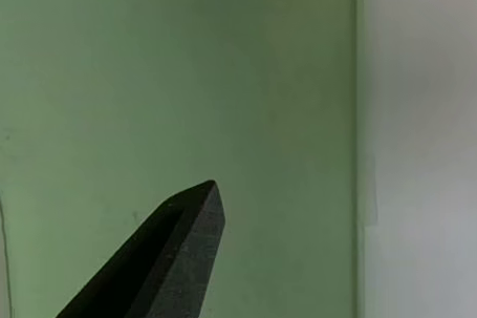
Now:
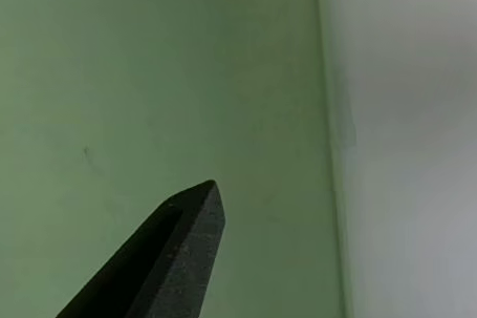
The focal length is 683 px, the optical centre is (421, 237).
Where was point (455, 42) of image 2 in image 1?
[471, 134]
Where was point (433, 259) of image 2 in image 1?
out of view
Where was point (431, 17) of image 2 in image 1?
[450, 111]
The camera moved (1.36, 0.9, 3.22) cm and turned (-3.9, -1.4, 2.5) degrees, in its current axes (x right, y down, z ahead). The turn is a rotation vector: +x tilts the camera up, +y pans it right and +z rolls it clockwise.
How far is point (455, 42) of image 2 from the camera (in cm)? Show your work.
Same point in image 1: (471, 134)
Lens distortion: small
Corrected for the turn = (471, 134) rotated by (3.9, 1.4, -2.5) degrees = (483, 83)
Disparity in y = 83 − 42 = 41 px
Pixels from centre = 83 − 237 = -154 px
Depth = (focal length × move down − pixels from centre × move ahead) ÷ disparity = (683 × 0.9 − (-154) × 3.22) ÷ 41 = (614.7 − (-495.88)) ÷ 41 = 1110.58 ÷ 41 = 27.1 cm
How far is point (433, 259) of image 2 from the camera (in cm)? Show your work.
Same point in image 1: out of view, so can't triangulate
Estimated depth ≈ 27.8 cm
